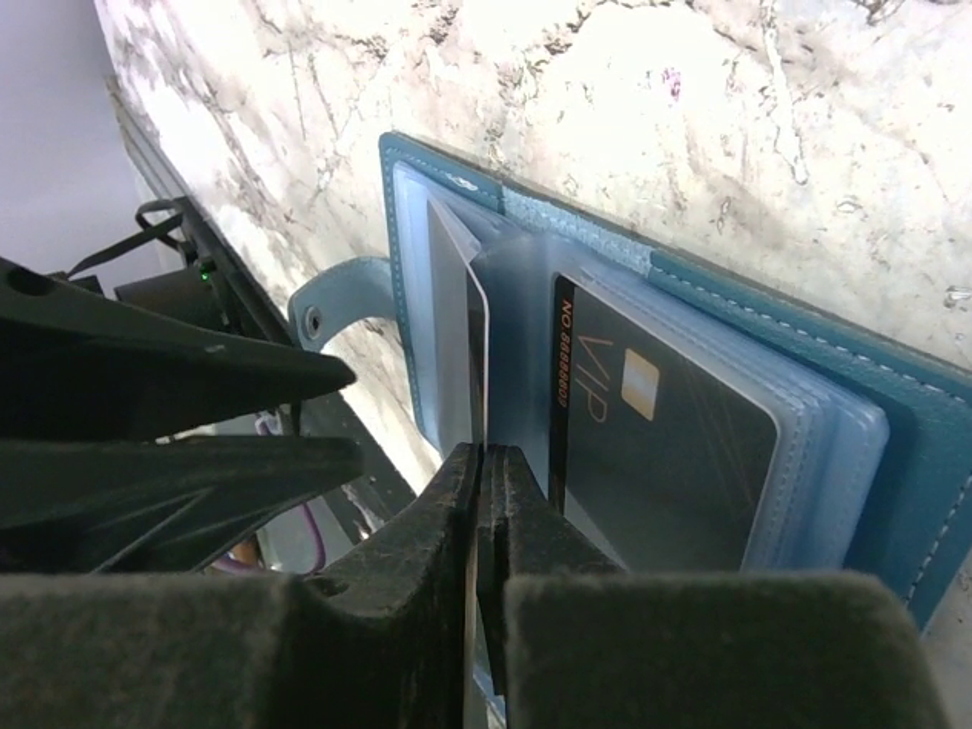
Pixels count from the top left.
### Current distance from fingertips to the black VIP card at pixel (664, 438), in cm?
4.9 centimeters

